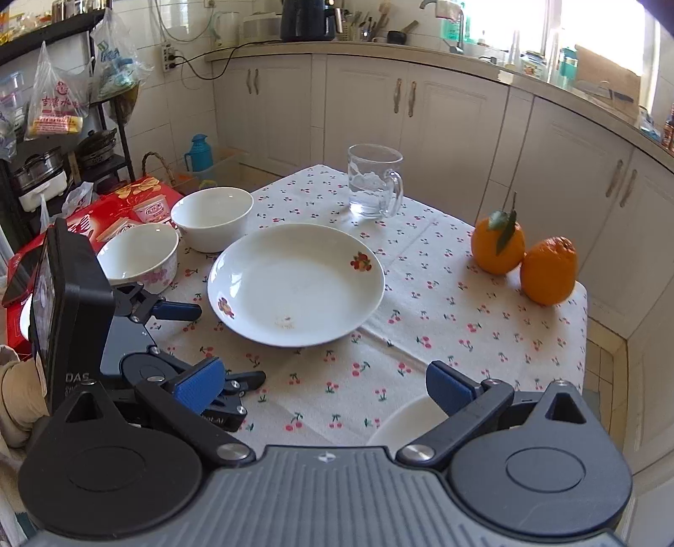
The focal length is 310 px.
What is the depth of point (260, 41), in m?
1.236
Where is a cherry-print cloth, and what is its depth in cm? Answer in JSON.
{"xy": [445, 310], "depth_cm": 33.3}
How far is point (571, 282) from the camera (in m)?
0.302
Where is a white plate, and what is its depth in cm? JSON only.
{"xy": [289, 285], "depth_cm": 35.2}
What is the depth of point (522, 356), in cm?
28.7
